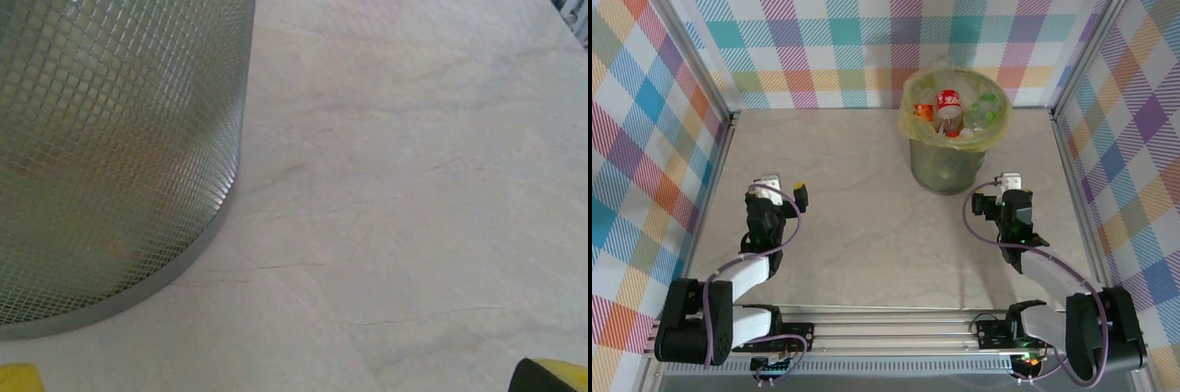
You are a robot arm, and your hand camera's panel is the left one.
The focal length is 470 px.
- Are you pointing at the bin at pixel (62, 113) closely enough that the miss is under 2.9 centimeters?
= no
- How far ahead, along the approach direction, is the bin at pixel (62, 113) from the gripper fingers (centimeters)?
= 4.9
